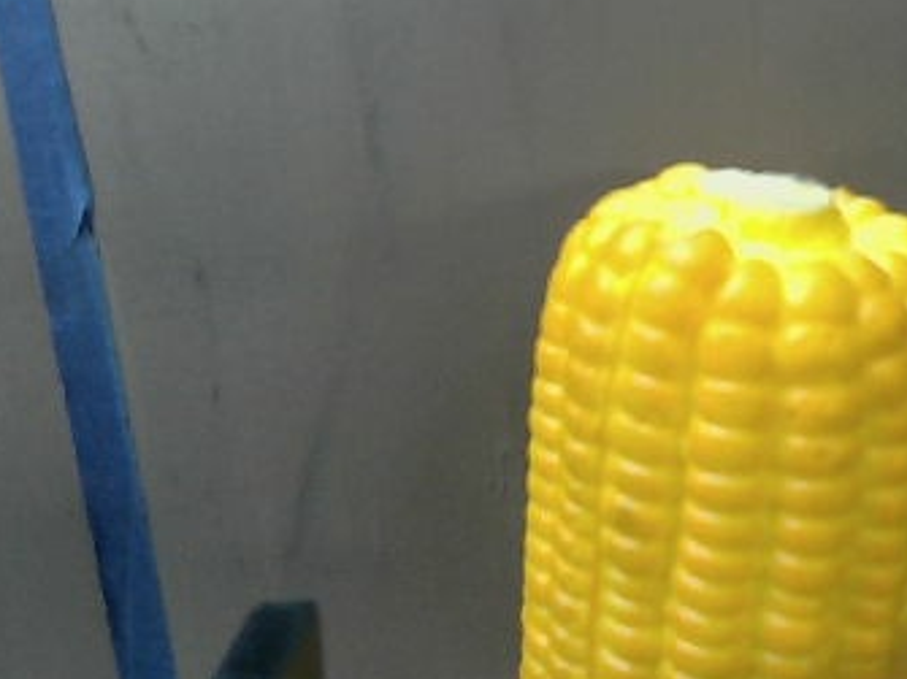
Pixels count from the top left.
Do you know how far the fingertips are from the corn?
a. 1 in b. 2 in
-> b
